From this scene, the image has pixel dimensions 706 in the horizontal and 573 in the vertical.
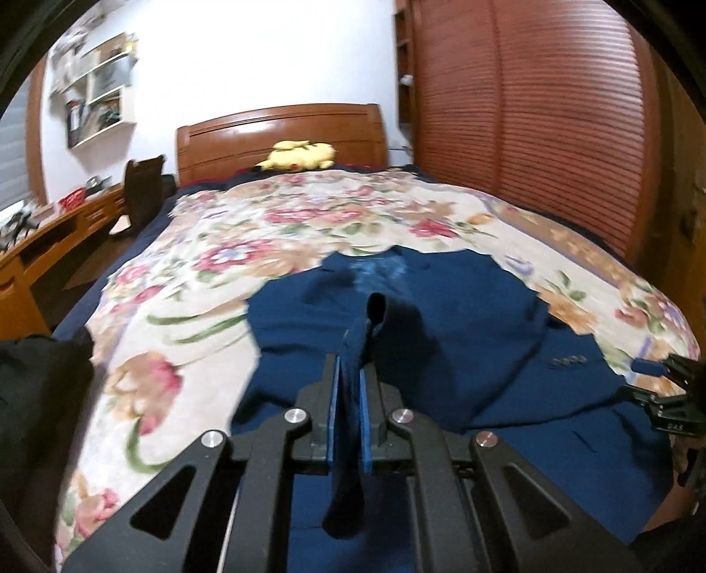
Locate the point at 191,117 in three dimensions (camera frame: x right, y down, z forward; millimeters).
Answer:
(-1110, -1227, 1350)

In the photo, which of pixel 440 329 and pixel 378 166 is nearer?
pixel 440 329

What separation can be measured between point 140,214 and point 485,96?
1.690 m

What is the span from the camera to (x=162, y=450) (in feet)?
0.668

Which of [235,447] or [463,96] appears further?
[463,96]

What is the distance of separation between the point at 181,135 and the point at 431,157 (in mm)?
1673

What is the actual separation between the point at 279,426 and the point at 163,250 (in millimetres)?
899

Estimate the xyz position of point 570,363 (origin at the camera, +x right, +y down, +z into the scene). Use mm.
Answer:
(289, 92, 262)

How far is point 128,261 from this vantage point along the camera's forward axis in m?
0.656

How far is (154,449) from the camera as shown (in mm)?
202

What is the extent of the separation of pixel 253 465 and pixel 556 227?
0.868 m

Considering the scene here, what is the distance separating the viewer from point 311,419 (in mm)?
76

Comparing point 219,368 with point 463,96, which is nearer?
point 219,368

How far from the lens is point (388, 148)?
6.255 feet

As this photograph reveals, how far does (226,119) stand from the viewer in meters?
1.426

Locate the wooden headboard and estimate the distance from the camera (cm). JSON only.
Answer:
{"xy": [283, 132], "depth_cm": 155.6}

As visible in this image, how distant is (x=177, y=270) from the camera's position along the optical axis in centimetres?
58.3

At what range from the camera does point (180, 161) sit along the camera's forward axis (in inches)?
55.30
